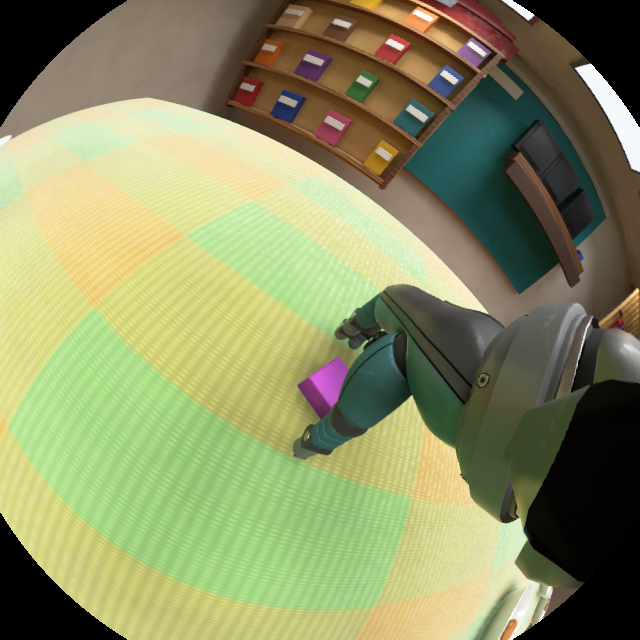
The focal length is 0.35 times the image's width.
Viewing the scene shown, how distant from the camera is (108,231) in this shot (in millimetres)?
151

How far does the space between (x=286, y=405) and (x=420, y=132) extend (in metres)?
2.373

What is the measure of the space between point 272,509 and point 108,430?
12.7 cm

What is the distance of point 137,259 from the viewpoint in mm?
160

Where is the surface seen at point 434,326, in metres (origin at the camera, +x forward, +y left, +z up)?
(0.070, -0.039, -0.002)

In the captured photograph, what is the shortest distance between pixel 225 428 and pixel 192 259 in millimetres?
160

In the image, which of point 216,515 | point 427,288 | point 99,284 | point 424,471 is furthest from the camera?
point 427,288

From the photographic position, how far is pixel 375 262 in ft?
1.215

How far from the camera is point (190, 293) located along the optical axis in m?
0.176

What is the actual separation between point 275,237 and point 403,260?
293 mm

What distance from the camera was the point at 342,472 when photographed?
15.9 centimetres

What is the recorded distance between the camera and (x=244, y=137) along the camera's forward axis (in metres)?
0.449

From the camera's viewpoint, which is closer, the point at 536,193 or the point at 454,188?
the point at 536,193

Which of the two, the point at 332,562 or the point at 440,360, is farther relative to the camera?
the point at 332,562

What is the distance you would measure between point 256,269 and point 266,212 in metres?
0.121

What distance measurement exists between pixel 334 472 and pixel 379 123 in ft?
7.952

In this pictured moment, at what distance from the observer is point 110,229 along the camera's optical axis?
15.3 cm

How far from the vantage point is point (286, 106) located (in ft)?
4.896

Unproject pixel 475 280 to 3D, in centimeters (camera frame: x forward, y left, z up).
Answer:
(275.4, -230.9, 58.6)

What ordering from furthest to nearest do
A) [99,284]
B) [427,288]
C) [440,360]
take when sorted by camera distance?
[427,288] → [99,284] → [440,360]

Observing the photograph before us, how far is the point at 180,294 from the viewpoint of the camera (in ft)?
0.558

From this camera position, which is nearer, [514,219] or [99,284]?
[99,284]

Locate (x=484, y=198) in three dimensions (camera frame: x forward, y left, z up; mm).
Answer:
(1934, -1997, 1475)
